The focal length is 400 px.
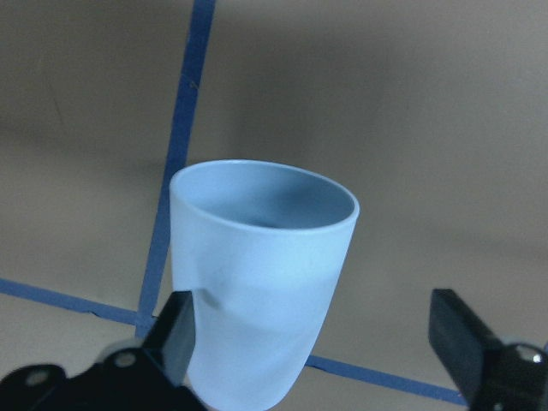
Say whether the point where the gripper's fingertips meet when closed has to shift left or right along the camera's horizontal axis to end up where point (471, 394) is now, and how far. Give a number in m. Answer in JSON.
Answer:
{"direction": "right", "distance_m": 0.041}

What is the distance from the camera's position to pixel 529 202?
8.36 inches

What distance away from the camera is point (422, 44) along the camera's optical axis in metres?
0.19

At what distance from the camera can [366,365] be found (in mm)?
243

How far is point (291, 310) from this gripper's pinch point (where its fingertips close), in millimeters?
10

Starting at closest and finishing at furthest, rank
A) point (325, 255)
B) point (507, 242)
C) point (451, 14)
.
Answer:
point (325, 255) → point (451, 14) → point (507, 242)

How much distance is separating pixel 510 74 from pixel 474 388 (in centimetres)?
15.4

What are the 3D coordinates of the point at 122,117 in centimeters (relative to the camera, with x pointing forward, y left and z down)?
(20.3, 8.1, -4.4)

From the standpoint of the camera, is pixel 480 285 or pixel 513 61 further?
pixel 480 285

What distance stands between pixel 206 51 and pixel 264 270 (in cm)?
11.4

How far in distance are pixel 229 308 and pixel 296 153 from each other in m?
0.09

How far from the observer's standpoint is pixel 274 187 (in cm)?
20.4

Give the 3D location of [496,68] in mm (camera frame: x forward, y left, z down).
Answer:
(193, -104, -66)

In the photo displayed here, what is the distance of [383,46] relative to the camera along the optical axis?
0.19 meters

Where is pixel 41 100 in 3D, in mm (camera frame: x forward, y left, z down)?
(201, 121, -52)

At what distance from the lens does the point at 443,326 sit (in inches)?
5.22

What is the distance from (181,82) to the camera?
7.79 inches

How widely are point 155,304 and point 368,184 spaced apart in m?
0.14

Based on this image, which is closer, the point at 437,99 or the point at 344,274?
the point at 437,99

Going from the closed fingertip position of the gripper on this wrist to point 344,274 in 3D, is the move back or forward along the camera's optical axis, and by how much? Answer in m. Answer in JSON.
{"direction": "forward", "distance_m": 0.067}

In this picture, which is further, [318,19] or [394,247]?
[394,247]

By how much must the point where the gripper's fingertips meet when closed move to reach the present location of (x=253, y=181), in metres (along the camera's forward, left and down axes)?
(0.044, 0.026, -0.050)

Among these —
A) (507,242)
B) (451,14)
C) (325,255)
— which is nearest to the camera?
(325,255)

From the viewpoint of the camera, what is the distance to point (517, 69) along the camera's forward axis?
193 millimetres

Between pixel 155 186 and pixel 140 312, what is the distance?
78 mm

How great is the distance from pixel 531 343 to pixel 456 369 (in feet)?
0.48

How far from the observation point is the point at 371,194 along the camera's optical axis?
21.2cm
